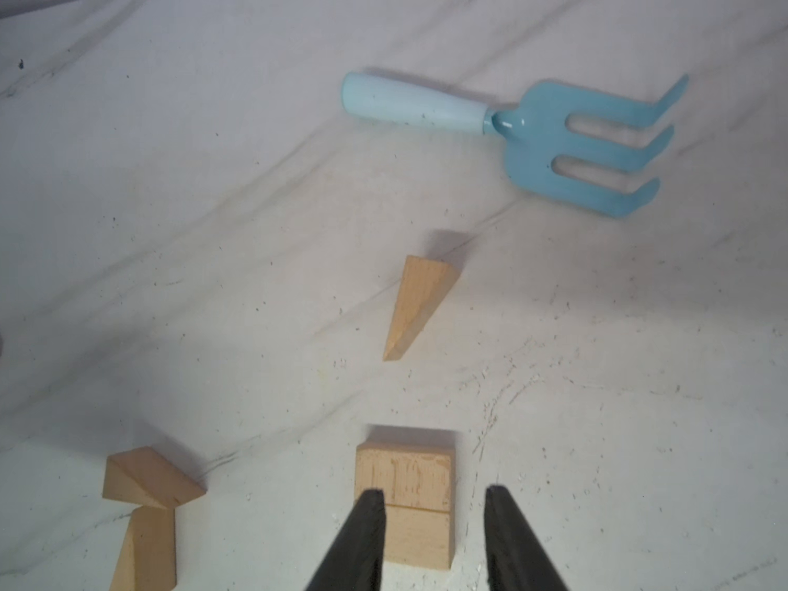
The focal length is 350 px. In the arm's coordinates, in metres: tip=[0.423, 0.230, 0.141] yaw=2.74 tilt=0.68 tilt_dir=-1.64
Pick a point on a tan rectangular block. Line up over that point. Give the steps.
Tan rectangular block: pixel (410, 472)
Spot straight below the gripper: (486, 434)
Error right in the picture ~ -0.044 m
Error up in the picture ~ -0.020 m
Picture right, in the arm's axes = (cos(yaw), sin(yaw)) = (cos(2.74), sin(2.74)) = (-0.920, 0.391)
Picture up, in the arm's axes = (-sin(yaw), cos(yaw)) = (-0.391, -0.920)
Move = error right * picture right + error up * picture up = -0.044 * (-0.920, 0.391) + (-0.020) * (-0.391, -0.920) = (0.048, 0.001) m
Goal = tip + move = (0.423, 0.230) + (0.048, 0.001) = (0.471, 0.231) m
Length of the move = sqrt(0.048**2 + 0.001**2) = 0.048 m
Already lined up (within 0.02 m)? 0.048 >= 0.02, so no
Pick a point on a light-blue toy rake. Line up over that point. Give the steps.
Light-blue toy rake: pixel (536, 132)
Spot straight below the gripper: (486, 434)
Error right in the picture ~ 0.037 m
Error up in the picture ~ 0.177 m
Picture right, in the arm's axes = (cos(yaw), sin(yaw)) = (cos(2.74), sin(2.74)) = (-0.920, 0.391)
Picture up, in the arm's axes = (-sin(yaw), cos(yaw)) = (-0.391, -0.920)
Move = error right * picture right + error up * picture up = 0.037 * (-0.920, 0.391) + 0.177 * (-0.391, -0.920) = (-0.103, -0.148) m
Goal = tip + move = (0.423, 0.230) + (-0.103, -0.148) = (0.320, 0.082) m
Length of the move = sqrt((-0.103)**2 + (-0.148)**2) = 0.180 m
Already lined up (within 0.02 m)? 0.180 >= 0.02, so no
